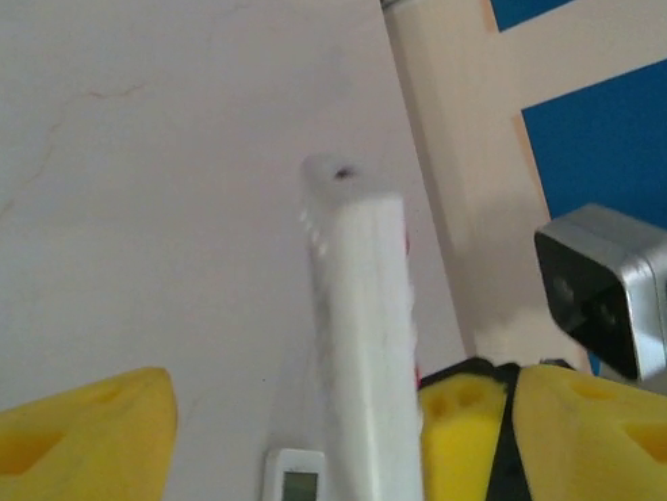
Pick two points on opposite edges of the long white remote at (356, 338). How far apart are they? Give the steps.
True size ≈ 2.2 cm
Edge pixels: (317, 342), (413, 333)
Size in pixels = √((413 − 317)² + (342 − 333)²) = 96 px
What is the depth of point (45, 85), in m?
0.320
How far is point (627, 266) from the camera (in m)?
0.141
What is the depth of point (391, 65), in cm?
71.8
